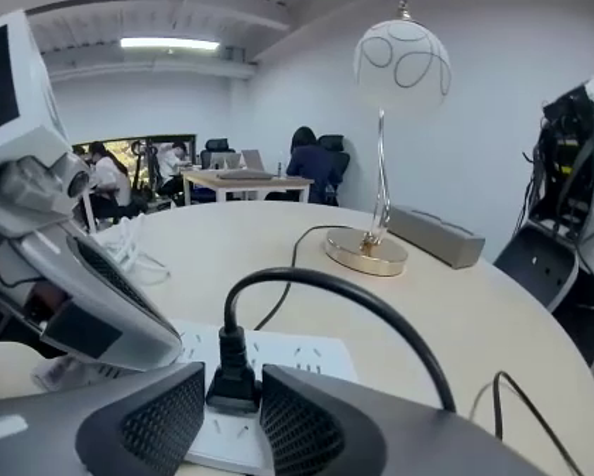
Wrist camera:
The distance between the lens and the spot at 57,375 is 6 cm.
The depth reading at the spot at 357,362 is 17 cm.
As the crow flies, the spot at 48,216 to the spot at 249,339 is 14 cm.
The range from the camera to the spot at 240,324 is 19 cm.
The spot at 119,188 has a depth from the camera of 154 cm.
